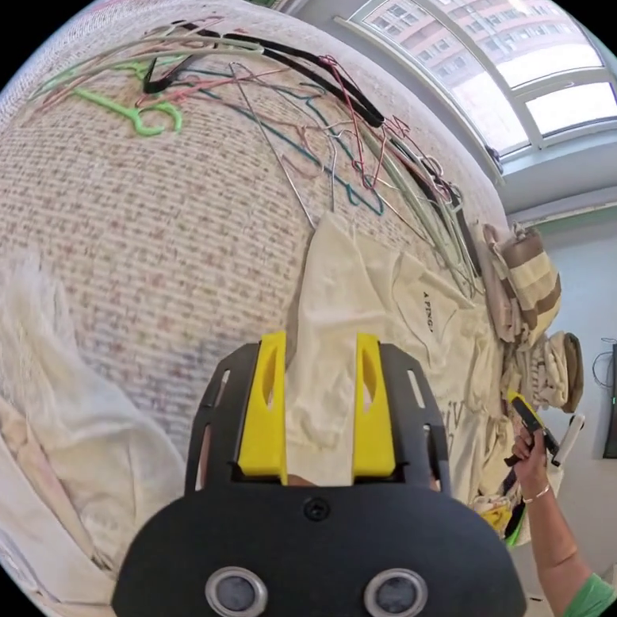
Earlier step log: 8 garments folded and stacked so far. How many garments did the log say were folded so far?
8 garments
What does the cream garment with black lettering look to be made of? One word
Fabric
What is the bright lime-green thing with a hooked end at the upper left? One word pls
Hanger
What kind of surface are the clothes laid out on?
A patterned woven fabric cover
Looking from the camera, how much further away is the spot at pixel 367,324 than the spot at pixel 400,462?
241 millimeters
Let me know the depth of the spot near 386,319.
322 millimeters
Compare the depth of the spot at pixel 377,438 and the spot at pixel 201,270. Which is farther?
The spot at pixel 201,270
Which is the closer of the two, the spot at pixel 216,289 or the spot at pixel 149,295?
The spot at pixel 149,295
